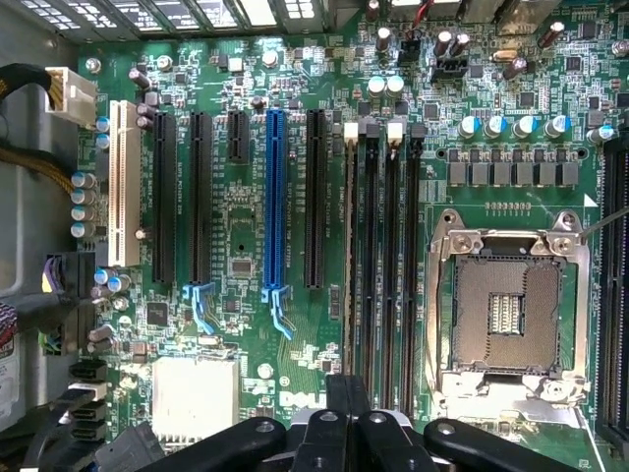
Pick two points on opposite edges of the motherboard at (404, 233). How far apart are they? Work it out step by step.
Physical size ≈ 27.9 cm
Edges: (72, 232), (622, 235)
Apparent size = sqrt((622 - 72)^2 + (235 - 232)^2) = 550 px
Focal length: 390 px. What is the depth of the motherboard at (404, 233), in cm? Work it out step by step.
Depth = focal length * physical size / apparent size = 390 * 27.9 / 550 = 19.8 cm
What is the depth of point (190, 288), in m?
0.20
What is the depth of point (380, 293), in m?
0.20
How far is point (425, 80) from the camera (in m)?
0.20
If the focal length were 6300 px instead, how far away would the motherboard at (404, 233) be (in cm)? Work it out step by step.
Depth = focal length * physical size / apparent size = 6300 * 27.9 / 550 = 319.6 cm
